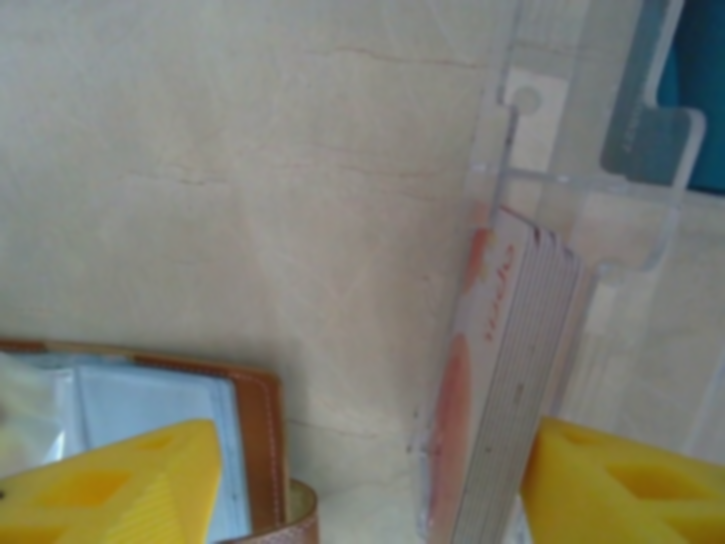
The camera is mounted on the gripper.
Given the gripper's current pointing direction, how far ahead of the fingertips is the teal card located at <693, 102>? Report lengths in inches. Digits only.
1.7
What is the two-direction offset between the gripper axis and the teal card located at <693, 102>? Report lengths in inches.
3.1 right, 2.5 up
